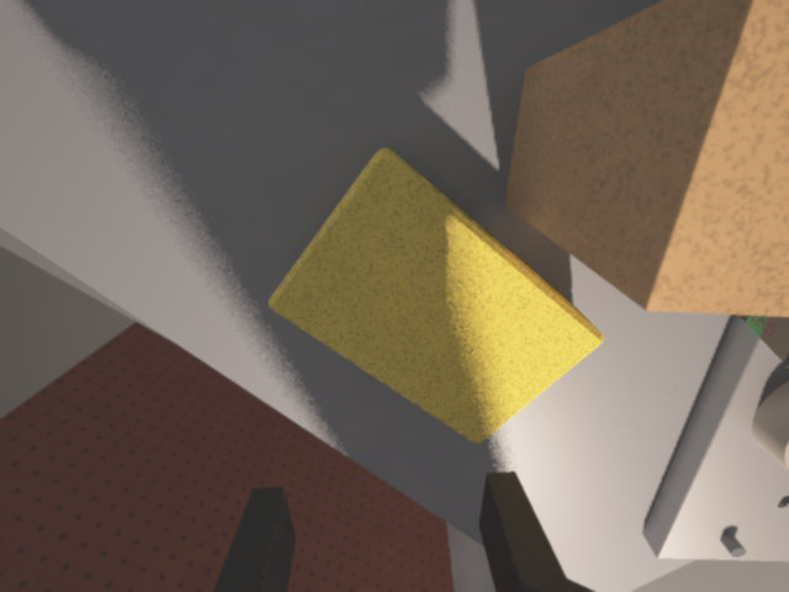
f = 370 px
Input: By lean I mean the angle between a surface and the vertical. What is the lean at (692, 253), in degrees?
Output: 90 deg
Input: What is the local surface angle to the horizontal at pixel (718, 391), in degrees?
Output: 90 deg
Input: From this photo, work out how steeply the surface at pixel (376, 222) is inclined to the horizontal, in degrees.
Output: 0 deg
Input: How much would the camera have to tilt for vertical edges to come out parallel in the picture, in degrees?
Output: 66 deg
